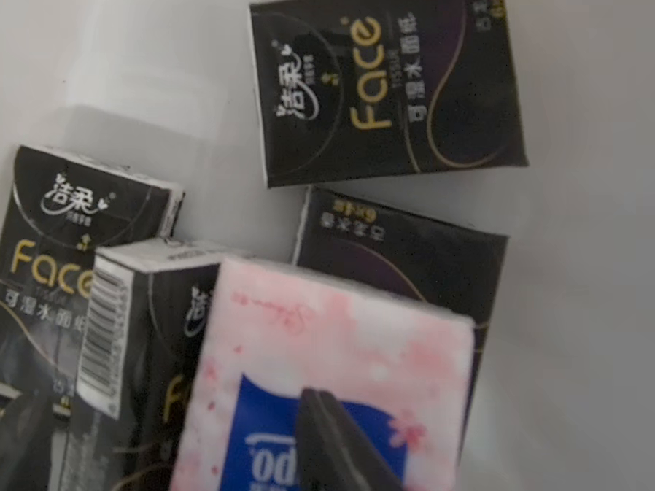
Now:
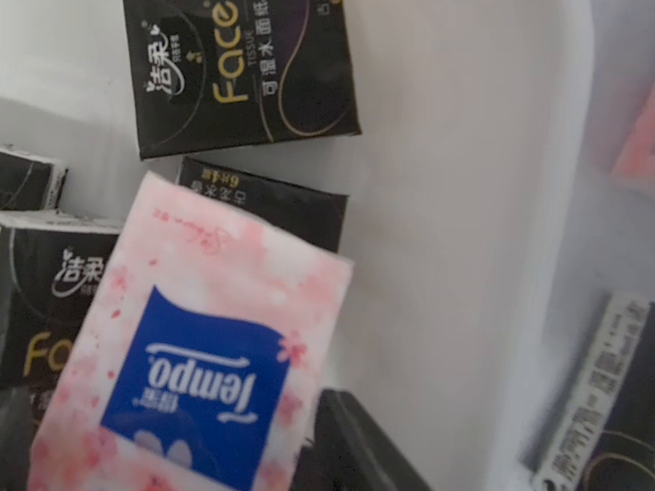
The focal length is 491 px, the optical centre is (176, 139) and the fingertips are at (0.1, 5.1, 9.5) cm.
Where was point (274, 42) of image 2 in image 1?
[423, 62]
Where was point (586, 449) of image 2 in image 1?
out of view
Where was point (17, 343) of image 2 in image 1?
[157, 389]
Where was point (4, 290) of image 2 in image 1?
[139, 335]
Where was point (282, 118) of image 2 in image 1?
[431, 147]
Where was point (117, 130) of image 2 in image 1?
[243, 150]
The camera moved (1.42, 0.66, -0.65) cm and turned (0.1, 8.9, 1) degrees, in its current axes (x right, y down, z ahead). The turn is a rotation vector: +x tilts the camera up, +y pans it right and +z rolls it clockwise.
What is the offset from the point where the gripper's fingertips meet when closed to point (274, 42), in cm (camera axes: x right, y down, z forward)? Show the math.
In image 1: (423, 62)
Lens distortion: small
Corrected for the turn = (423, 62) rotated by (-0.1, -8.9, -1) degrees = (332, 64)
Disparity in x = 332 − 274 = 58 px
Pixels from centre = 332 − 176 = 156 px
Depth = (focal length × move right − pixels from centre × move ahead) ÷ disparity = (491 × 1.42 − 156 × (-0.65)) ÷ 58 = (697.22 − (-101.4)) ÷ 58 = 798.62 ÷ 58 = 13.8 cm
Right of the camera ≈ 2.7 cm
Down from the camera ≈ -2.5 cm
Offset = (right, down, depth) − fingertips = (2.7, -2.5, 13.8) − (0.1, 5.1, 9.5) = (2.6, -7.6, 4.3) cm
Between the fingers? no
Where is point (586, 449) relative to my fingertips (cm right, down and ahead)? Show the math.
In image 1: out of view, so can't triangulate
Estimated depth ≈ 14.0 cm
Right of the camera ≈ 11.7 cm
Down from the camera ≈ 8.3 cm
Offset = (right, down, depth) − fingertips = (11.7, 8.3, 14.0) − (0.1, 5.1, 9.5) = (11.6, 3.2, 4.5) cm
Between the fingers? no
